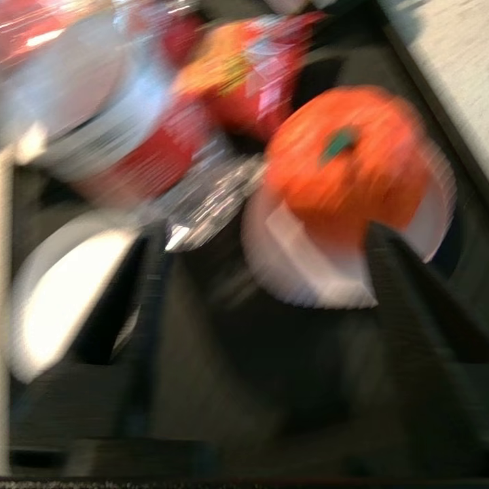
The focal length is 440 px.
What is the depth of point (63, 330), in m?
0.30
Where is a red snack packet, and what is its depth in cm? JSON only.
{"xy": [240, 75], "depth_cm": 28.6}
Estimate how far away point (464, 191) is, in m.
0.24
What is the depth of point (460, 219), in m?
0.23
